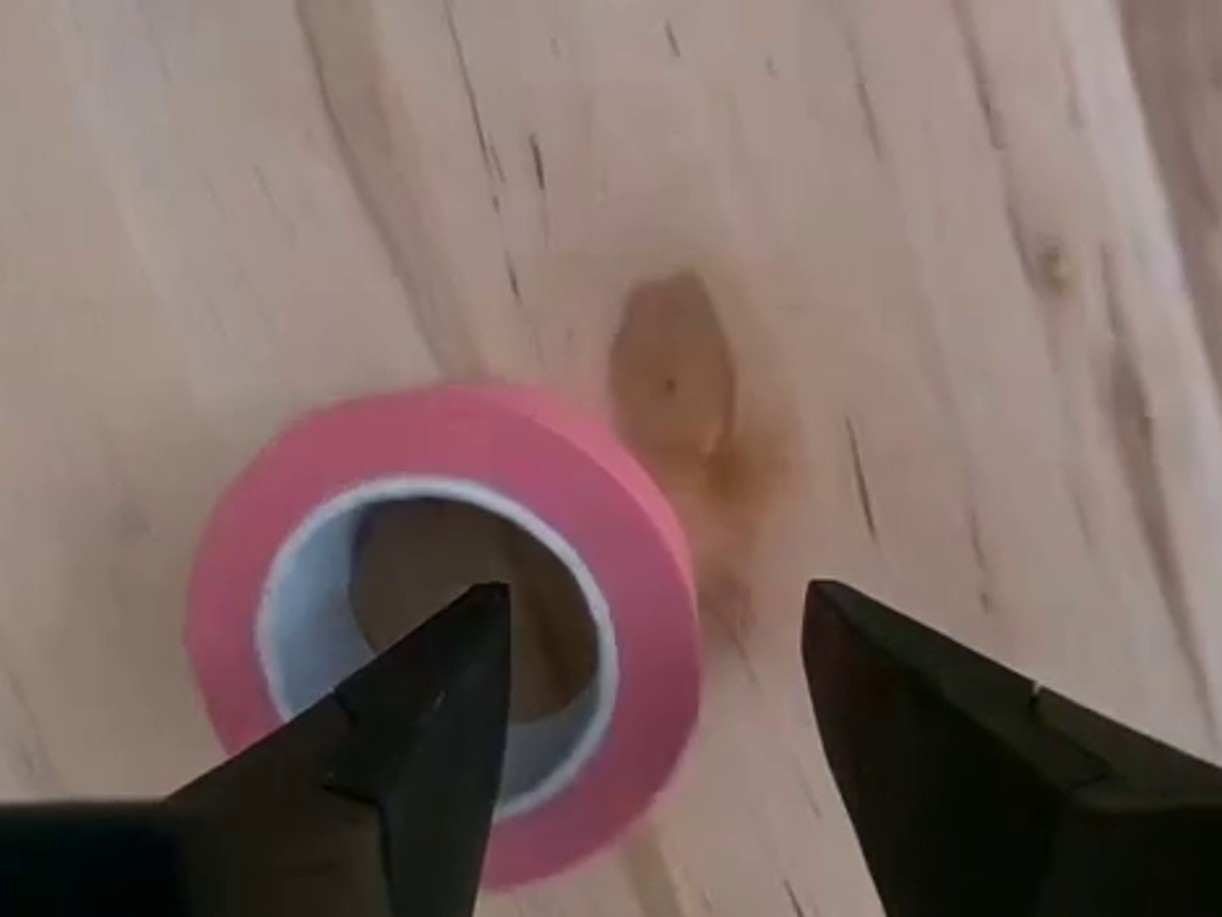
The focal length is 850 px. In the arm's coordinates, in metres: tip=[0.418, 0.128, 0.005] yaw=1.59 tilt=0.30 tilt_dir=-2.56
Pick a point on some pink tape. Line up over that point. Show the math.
Pink tape: at (644, 613)
Where the gripper would land: (664, 615)
Offset right in the image ≈ -0.002 m
Offset up in the image ≈ 0.002 m
Image right, in the arm's axes = (cos(yaw), sin(yaw)) = (cos(1.59), sin(1.59)) = (-0.019, 1.000)
Image up, in the arm's axes = (-sin(yaw), cos(yaw)) = (-1.000, -0.019)
Move = offset right × image right + offset up × image up = -0.002 × (-0.019, 1.000) + 0.002 × (-1.000, -0.019) = (-0.002, -0.002) m
New position = tip + move = (0.418, 0.128) + (-0.002, -0.002) = (0.416, 0.126) m
Length of the move = √((-0.002)² + (-0.002)²) = 0.003 m
Already lined up (within 0.02 m)? 0.003 < 0.02, so yes
